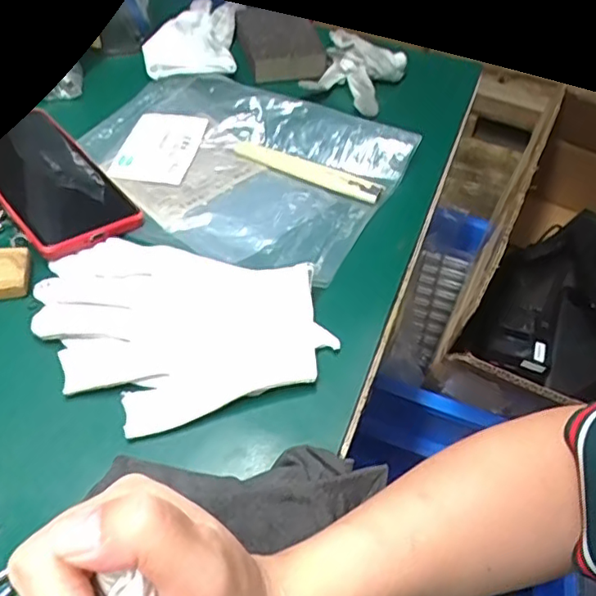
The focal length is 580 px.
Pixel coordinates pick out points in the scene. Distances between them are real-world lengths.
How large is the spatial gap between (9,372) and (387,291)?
0.231 metres

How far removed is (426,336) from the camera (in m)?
0.674

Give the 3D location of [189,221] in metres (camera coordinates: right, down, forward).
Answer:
(-0.075, -0.053, 0.404)

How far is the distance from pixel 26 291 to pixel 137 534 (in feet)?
0.812

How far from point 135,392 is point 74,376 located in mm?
36

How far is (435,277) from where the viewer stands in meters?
0.699

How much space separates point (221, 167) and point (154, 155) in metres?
0.051

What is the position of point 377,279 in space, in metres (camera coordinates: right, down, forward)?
(0.052, -0.012, 0.380)

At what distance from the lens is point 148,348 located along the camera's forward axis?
1.102ft

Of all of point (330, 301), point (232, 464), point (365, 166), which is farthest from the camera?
point (365, 166)

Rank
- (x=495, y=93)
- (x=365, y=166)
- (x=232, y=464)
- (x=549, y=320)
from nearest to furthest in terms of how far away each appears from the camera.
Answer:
(x=232, y=464) → (x=365, y=166) → (x=549, y=320) → (x=495, y=93)

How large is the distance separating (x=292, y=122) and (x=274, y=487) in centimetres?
29.1

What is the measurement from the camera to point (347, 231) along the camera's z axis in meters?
0.405

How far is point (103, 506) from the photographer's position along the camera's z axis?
173 millimetres

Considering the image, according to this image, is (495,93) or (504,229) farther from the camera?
(495,93)

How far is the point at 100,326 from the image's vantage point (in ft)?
1.134

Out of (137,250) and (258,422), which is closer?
(258,422)

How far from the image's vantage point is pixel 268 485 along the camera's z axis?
284mm

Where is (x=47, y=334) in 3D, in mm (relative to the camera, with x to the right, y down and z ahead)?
(-148, 22, 344)

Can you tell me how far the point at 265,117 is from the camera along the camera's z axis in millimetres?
462

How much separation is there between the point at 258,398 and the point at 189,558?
163 mm

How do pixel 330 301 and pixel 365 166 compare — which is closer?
pixel 330 301

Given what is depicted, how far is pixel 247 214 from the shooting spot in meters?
0.412
